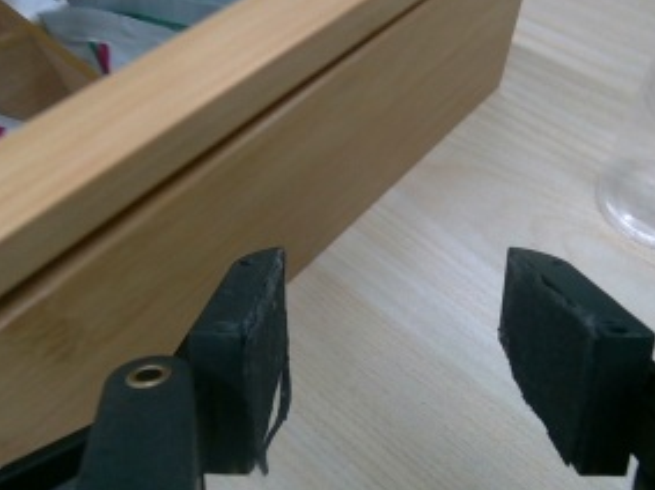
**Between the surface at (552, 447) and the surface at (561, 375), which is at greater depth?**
the surface at (552, 447)

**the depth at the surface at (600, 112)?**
22.0 centimeters

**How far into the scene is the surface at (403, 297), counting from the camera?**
17.9 centimeters

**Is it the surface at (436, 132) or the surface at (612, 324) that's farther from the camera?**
the surface at (436, 132)

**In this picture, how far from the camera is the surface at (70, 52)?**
14.4 centimeters

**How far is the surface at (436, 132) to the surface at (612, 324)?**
15.1 centimeters

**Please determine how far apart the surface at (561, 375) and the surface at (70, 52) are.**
14.7 centimeters

